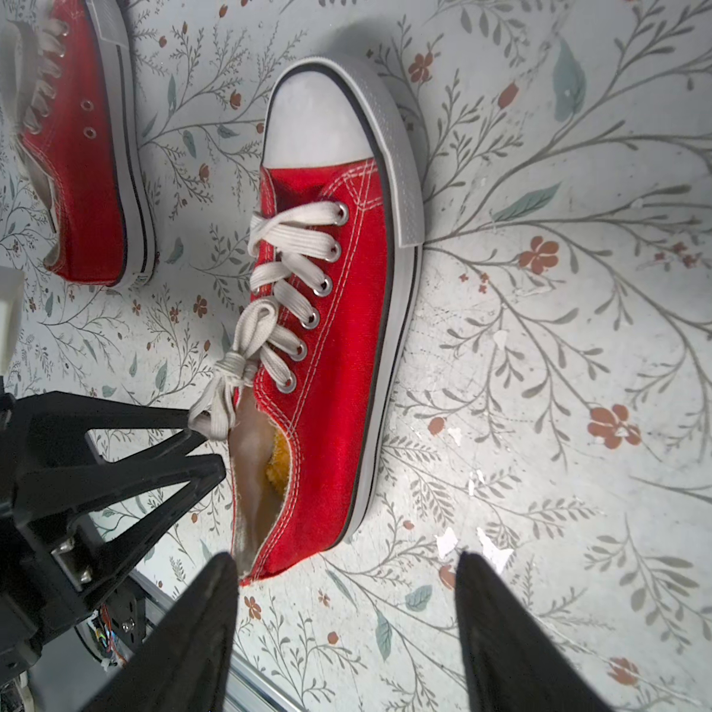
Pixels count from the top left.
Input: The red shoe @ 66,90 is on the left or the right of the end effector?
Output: left
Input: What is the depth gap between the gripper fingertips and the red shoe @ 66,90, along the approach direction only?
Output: 11.0 inches
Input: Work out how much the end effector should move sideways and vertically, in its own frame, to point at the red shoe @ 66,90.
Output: 8.4 inches to the left / 4.6 inches up
